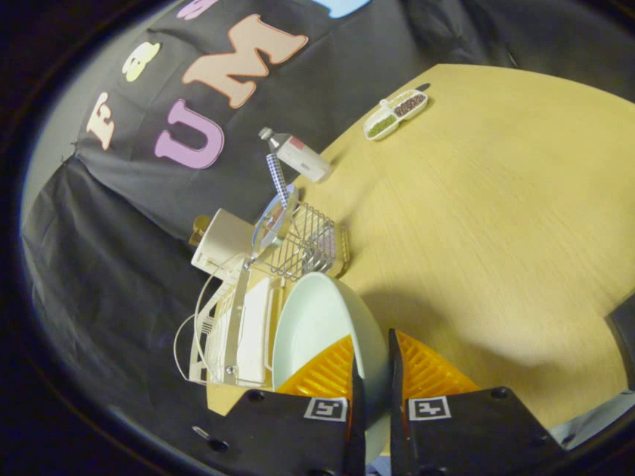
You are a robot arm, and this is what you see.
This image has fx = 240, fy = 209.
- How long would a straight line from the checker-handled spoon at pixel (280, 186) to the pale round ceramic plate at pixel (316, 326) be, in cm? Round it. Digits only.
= 20
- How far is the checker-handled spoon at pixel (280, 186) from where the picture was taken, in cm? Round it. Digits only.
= 30
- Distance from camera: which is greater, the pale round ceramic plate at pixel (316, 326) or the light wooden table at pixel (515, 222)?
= pale round ceramic plate
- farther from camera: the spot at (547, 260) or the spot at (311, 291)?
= spot at (311, 291)
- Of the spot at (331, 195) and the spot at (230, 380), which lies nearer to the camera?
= spot at (230, 380)
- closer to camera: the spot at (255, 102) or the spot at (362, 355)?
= spot at (362, 355)
